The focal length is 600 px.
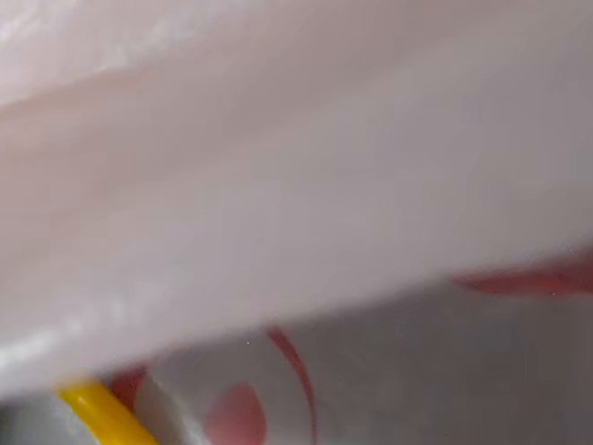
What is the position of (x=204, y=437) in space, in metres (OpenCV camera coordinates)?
(-0.022, 0.047, 0.149)

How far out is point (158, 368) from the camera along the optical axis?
5.86 inches

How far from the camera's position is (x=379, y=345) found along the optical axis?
0.155 meters

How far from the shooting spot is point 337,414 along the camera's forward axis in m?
0.153

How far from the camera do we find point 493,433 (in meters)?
0.156

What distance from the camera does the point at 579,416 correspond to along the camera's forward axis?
15.8 cm

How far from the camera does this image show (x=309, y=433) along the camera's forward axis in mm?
152

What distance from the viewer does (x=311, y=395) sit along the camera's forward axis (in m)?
0.153

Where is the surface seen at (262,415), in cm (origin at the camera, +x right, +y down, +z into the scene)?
(-0.9, 4.2, 15.1)

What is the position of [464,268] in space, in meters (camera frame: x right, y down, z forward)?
(0.032, 0.009, 0.156)

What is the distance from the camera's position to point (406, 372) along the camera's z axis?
155mm

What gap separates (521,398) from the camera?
0.515ft
